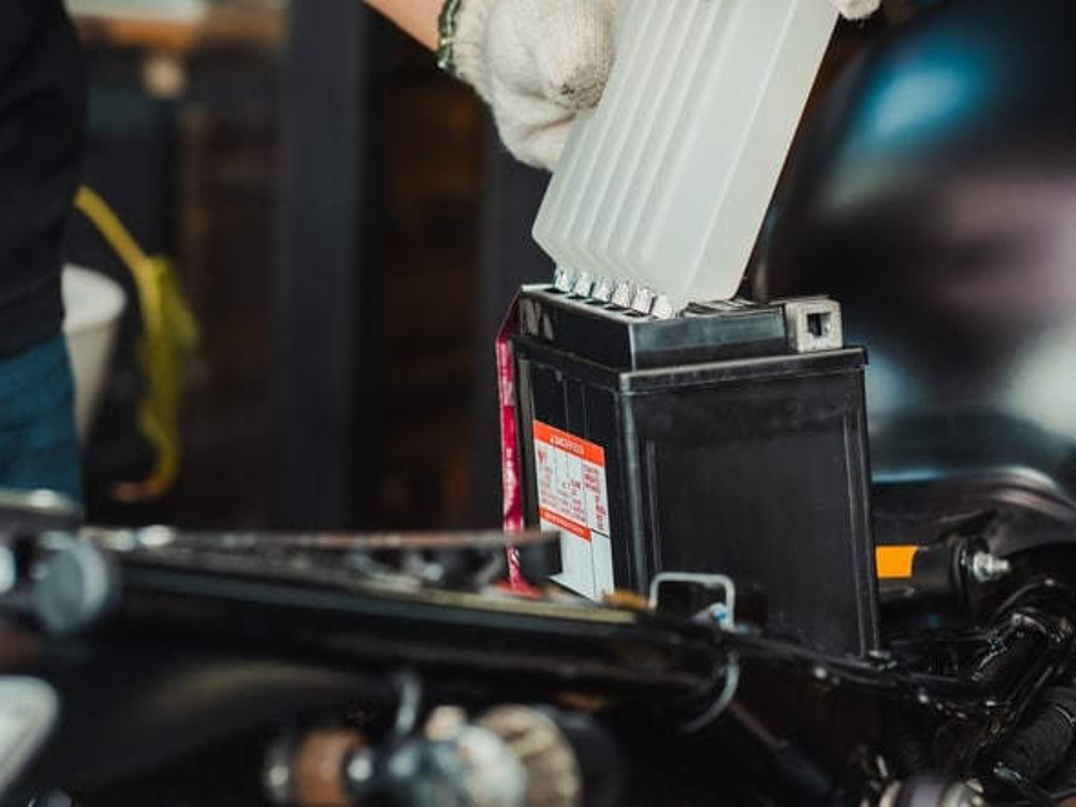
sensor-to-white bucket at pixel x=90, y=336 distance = 2.01 m
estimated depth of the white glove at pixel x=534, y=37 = 1.39 m
